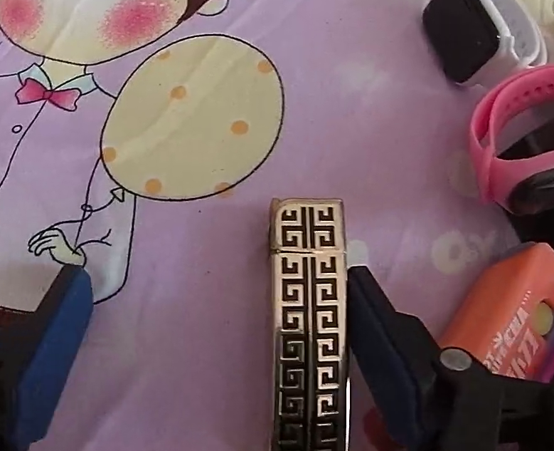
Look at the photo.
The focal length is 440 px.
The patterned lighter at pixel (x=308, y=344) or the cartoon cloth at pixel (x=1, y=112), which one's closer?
The patterned lighter.

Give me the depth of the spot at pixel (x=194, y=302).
12.1 centimetres.

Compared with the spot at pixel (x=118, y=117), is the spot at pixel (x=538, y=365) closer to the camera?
Yes.

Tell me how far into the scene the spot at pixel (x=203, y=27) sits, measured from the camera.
14.8 centimetres.

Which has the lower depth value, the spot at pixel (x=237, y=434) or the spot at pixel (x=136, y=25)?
The spot at pixel (x=237, y=434).

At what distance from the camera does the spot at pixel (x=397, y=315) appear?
10.1 centimetres.

